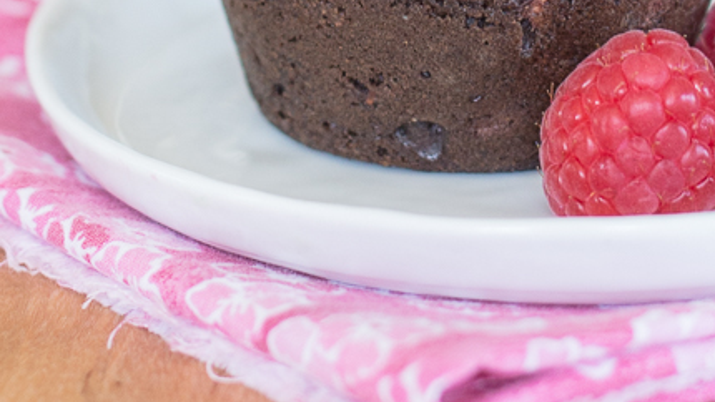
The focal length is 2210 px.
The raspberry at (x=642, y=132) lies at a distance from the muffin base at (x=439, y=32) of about 0.034 m.
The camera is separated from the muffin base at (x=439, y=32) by 0.261 m.
